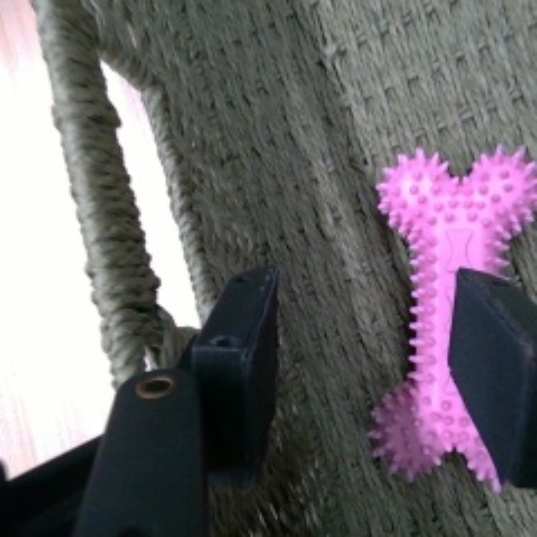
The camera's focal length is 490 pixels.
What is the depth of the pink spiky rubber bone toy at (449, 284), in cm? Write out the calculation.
True size ≈ 10.2 cm
Endpoints: (425, 472), (463, 177)
Size in the image = √((463 - 425)² + (472 - 177)²) = 297 px
Depth = focal length · true size / size in the image = 490 · 10.2 / 297 = 16.8 cm
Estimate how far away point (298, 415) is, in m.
0.190
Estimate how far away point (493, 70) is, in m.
0.200
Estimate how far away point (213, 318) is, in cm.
8.0
